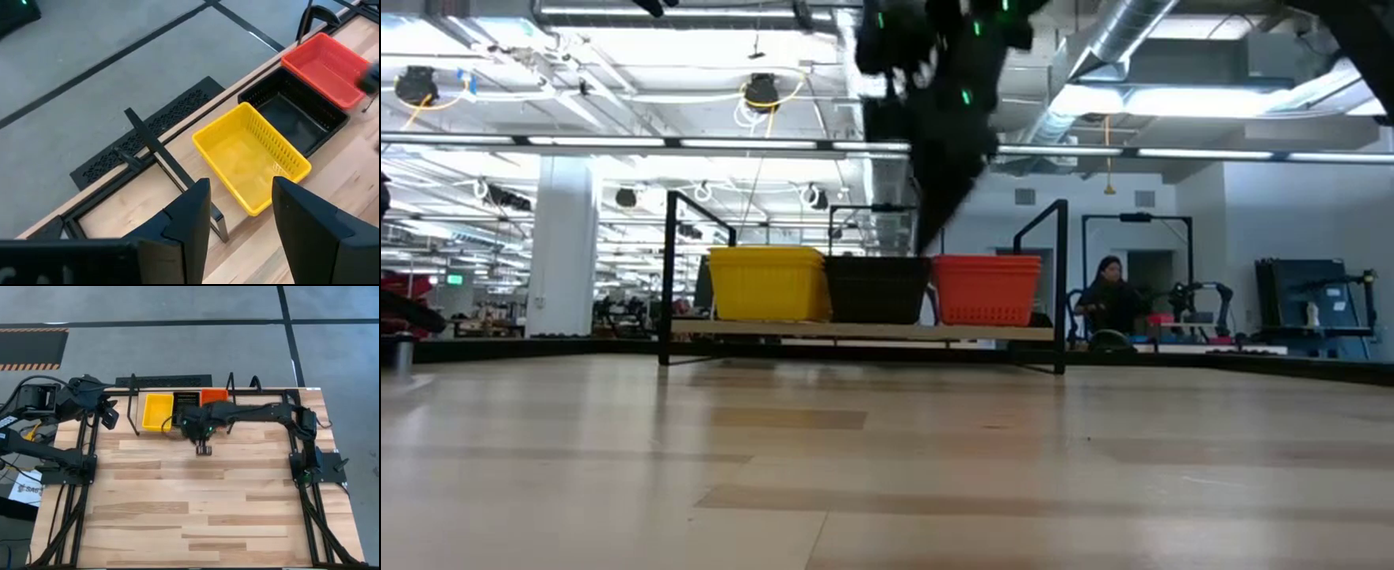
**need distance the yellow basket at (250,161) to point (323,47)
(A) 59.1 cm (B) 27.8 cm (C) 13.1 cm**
(B) 27.8 cm

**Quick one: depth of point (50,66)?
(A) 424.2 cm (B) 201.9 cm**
(B) 201.9 cm

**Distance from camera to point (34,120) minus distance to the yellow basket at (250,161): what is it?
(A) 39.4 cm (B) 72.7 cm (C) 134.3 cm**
(C) 134.3 cm

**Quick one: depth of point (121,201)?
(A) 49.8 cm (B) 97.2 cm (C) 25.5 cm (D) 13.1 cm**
(A) 49.8 cm

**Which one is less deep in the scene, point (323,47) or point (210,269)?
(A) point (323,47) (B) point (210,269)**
(B) point (210,269)

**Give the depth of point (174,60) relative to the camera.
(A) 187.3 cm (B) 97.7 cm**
(A) 187.3 cm

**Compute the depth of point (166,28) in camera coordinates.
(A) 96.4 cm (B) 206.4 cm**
(B) 206.4 cm

